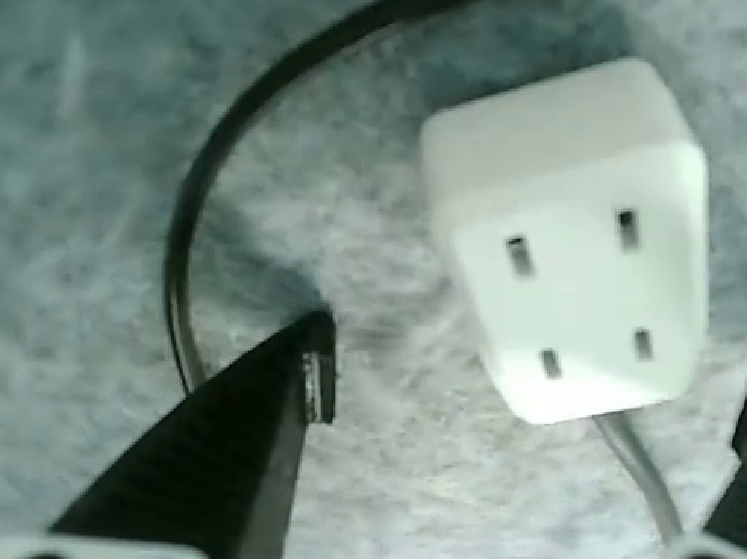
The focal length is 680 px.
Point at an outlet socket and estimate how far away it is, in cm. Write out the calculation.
Location: (564, 238)
Edge pixels: (454, 284), (707, 210)
Apparent size = sqrt((707 - 454)^2 + (284 - 210)^2) = 264 px
Actual size ≈ 3.2 cm
Depth = focal length * actual size / apparent size = 680 * 3.2 / 264 = 8.2 cm
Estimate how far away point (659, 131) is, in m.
0.078
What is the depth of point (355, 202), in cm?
10.0
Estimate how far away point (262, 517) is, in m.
0.088
